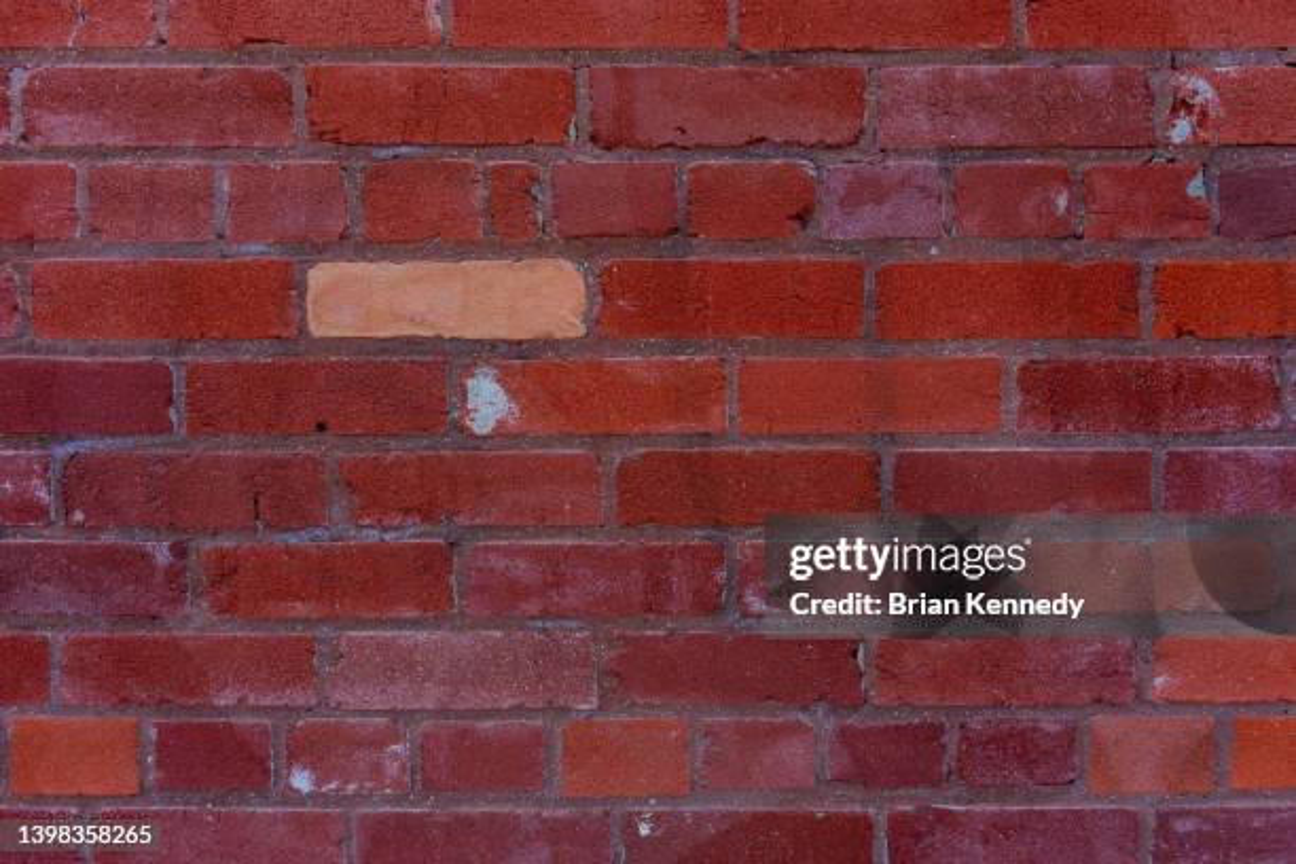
Whats the length of the red brick @ (725,106)
In metres, please.
=> 0.20
What length does the tan brick @ (447,299) have (metres)?
=> 0.21
the depth at the red brick @ (725,106) (metres)?
=> 1.29
